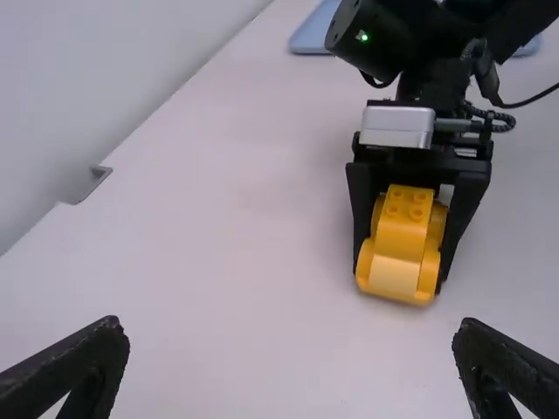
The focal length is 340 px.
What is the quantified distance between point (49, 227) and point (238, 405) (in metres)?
0.294

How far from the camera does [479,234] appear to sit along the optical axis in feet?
0.943

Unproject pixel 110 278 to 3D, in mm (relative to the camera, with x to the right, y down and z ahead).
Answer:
(-162, 60, 310)

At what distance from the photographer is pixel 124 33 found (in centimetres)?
47.4

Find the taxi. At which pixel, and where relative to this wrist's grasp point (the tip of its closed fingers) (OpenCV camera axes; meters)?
[402, 236], offset (0.078, -0.018, 0.139)

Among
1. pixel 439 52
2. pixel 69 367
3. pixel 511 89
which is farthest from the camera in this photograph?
pixel 511 89

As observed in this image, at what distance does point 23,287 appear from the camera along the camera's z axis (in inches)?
12.47

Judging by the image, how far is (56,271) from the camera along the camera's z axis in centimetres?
32.5

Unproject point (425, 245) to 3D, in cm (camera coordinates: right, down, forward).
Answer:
(9.8, 2.3, 23.9)

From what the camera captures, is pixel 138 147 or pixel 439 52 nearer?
pixel 439 52

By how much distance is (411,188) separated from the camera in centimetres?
25.2

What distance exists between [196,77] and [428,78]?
44.2 centimetres

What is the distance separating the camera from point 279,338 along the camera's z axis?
0.820ft

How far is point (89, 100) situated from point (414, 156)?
415 mm

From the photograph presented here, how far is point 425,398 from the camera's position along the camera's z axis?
0.211 m

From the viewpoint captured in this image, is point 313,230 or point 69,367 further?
point 313,230

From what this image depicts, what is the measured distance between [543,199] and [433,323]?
0.167 metres

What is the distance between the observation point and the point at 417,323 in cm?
24.4
